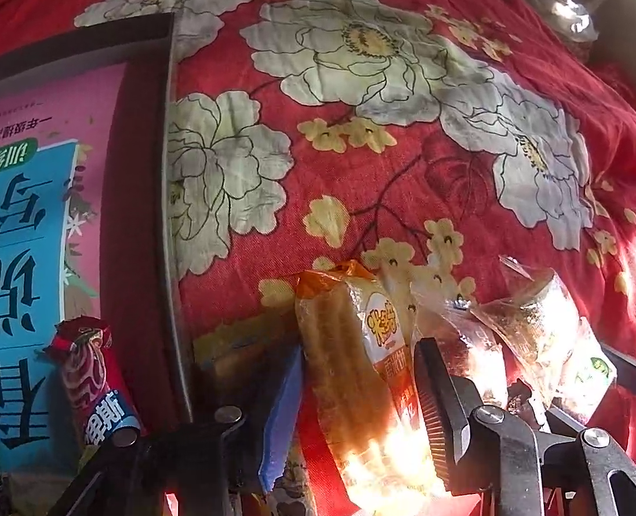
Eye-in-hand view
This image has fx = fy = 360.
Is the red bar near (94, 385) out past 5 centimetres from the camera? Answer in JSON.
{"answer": true}
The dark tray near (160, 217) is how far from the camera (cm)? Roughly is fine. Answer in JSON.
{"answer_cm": 12}
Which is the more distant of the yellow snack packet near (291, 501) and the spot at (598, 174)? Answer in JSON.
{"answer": "spot at (598, 174)"}
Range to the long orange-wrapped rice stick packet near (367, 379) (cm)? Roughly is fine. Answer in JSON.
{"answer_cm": 11}
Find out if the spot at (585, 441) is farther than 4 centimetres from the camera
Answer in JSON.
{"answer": true}
